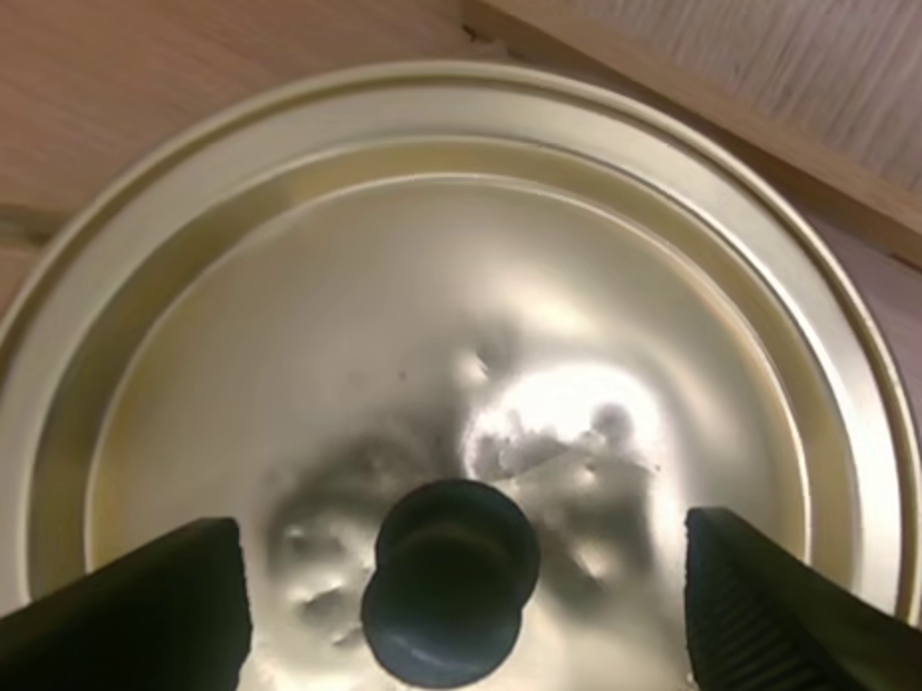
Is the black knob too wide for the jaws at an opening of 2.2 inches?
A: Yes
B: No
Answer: B
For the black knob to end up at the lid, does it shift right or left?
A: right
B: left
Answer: A
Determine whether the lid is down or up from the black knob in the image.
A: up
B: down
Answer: A
